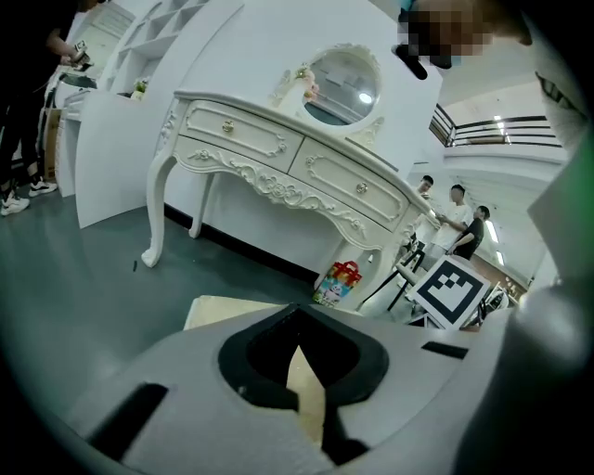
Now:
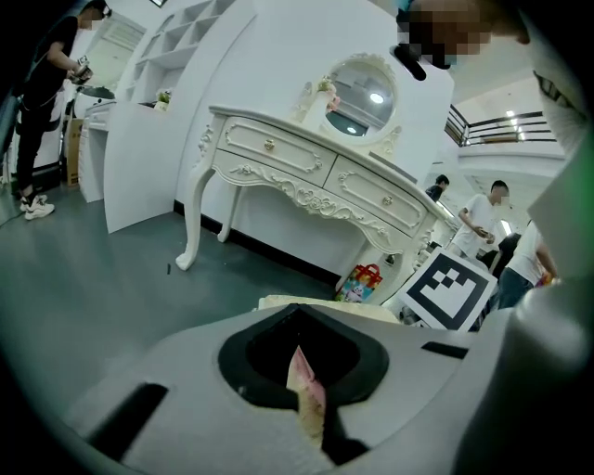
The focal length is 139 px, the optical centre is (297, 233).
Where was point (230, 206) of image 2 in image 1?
[200, 199]
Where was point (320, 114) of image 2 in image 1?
[297, 102]
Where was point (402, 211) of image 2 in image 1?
[380, 202]
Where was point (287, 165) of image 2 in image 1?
[248, 149]
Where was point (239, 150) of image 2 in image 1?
[199, 135]
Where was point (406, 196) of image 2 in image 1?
[385, 184]
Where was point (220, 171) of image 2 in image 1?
[179, 157]
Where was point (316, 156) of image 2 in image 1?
[279, 138]
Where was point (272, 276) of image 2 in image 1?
[245, 274]
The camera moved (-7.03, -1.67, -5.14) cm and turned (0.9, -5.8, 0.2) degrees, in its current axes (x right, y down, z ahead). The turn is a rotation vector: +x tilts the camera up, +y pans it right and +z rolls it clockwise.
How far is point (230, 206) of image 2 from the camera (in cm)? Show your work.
In image 1: (200, 199)
Lens distortion: too large to triangulate
Depth by eye: about 80.2 cm
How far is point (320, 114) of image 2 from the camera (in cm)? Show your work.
In image 1: (297, 102)
Lens distortion: too large to triangulate
Depth by eye: about 58.5 cm
